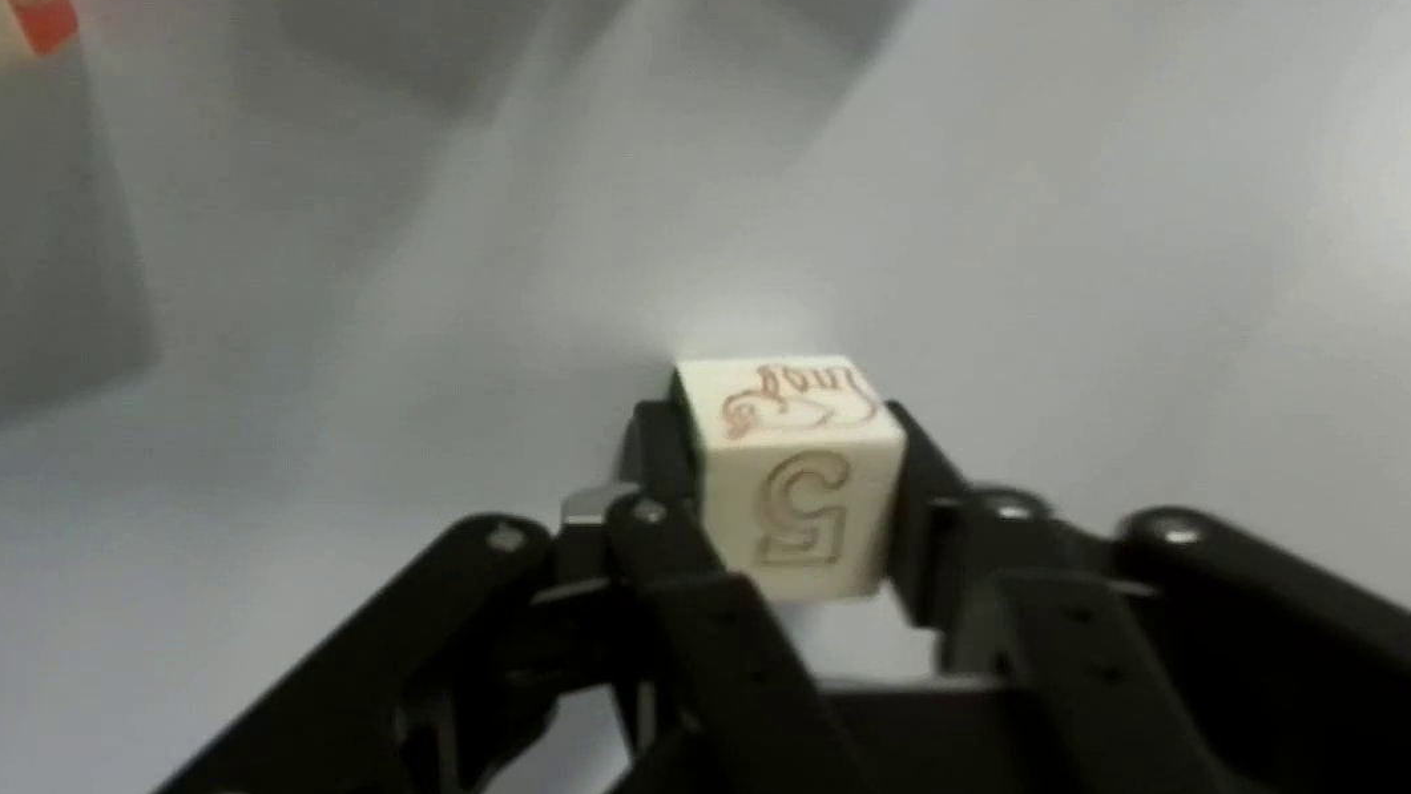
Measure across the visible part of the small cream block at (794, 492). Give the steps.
Real size ~ 4.1 cm
Opposite edges: (789, 357), (799, 603)
Apparent size = sqrt((799 - 789)**2 + (603 - 357)**2) = 246 px
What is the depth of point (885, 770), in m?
0.085
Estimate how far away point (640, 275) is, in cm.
16.2
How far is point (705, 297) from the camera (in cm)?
16.7
